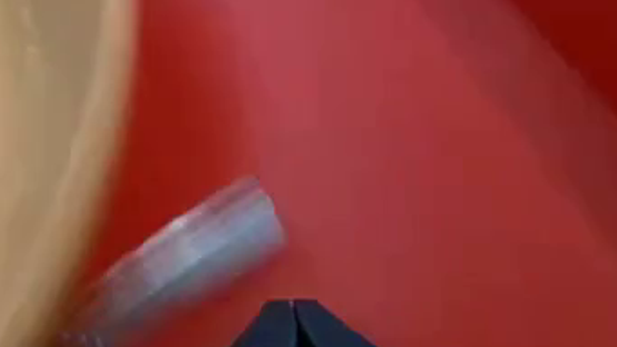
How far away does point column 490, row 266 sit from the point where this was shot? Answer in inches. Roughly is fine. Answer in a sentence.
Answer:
The distance between the camera and point column 490, row 266 comes out to 5in.
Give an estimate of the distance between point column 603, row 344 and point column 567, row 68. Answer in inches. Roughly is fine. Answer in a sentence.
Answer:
distance from point column 603, row 344 to point column 567, row 68 is roughly 2in
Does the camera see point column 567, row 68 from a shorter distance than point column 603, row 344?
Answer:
No
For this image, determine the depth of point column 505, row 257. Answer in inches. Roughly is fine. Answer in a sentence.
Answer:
The depth of point column 505, row 257 is 5in.
